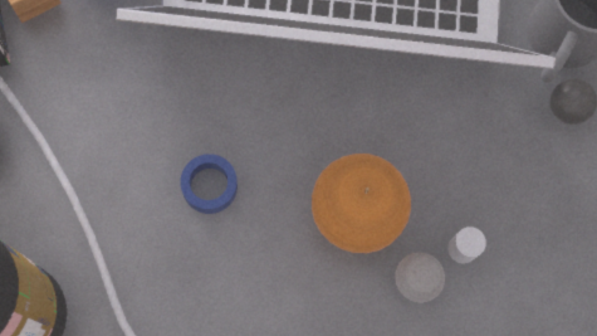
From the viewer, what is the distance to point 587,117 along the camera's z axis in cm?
77.5

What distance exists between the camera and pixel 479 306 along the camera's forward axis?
2.482 feet

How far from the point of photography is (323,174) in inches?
28.57

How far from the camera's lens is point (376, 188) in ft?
2.31

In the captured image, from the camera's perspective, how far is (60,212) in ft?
2.50

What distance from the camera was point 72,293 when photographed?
74.5cm

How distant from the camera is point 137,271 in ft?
2.47

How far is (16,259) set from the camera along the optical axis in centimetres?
60.8

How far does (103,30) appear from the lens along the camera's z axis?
2.646 ft
